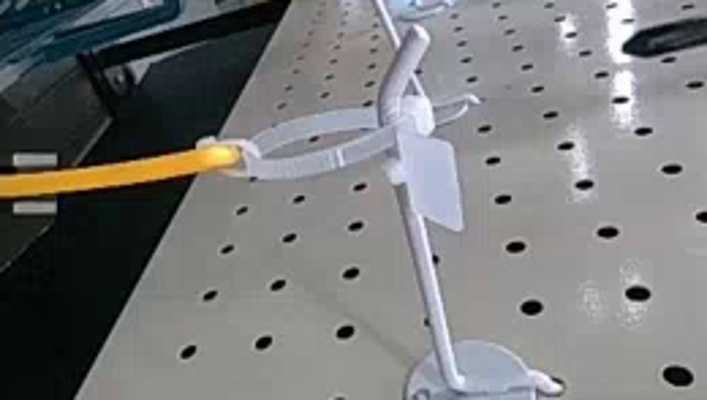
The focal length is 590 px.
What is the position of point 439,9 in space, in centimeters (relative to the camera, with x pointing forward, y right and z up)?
(44.9, 6.3, 14.4)

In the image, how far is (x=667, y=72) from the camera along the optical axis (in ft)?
0.912

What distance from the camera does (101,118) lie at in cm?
69.4

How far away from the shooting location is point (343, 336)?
200 mm

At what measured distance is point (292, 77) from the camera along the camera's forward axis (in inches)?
16.40

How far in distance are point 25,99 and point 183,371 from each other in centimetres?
50.5

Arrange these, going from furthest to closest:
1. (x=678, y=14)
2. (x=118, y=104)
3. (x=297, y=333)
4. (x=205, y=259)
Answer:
(x=118, y=104), (x=678, y=14), (x=205, y=259), (x=297, y=333)

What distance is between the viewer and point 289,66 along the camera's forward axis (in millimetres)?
439

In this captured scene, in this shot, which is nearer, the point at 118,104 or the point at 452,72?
the point at 452,72

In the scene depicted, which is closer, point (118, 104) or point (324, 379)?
point (324, 379)

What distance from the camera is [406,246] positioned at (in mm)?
226

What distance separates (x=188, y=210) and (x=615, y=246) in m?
0.195

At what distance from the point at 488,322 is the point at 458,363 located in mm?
19

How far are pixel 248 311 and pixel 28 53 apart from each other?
0.893 feet

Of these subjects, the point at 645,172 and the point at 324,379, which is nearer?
the point at 324,379

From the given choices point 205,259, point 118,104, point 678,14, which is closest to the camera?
point 205,259

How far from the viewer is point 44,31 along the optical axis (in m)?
0.426

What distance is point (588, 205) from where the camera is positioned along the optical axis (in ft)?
0.709

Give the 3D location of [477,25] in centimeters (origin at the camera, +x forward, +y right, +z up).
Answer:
(39.9, 8.1, 11.6)

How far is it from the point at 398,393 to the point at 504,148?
12.9cm

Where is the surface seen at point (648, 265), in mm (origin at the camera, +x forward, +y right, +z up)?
(186, 87, -19)

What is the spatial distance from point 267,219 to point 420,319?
10.1cm

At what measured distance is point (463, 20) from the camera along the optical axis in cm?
41.8
